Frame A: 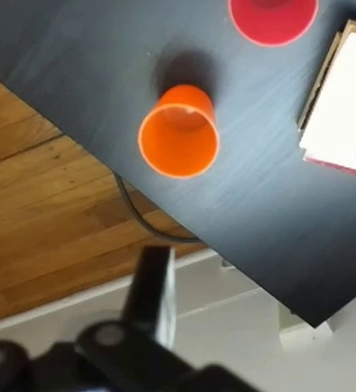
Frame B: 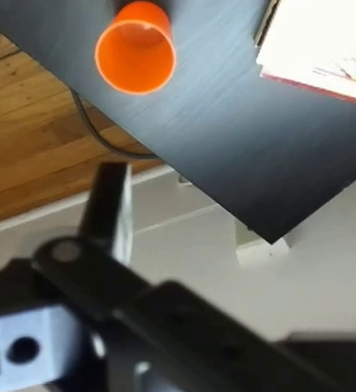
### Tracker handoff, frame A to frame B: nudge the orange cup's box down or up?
up

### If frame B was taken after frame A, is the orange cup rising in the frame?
yes

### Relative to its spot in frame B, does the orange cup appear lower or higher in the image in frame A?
lower

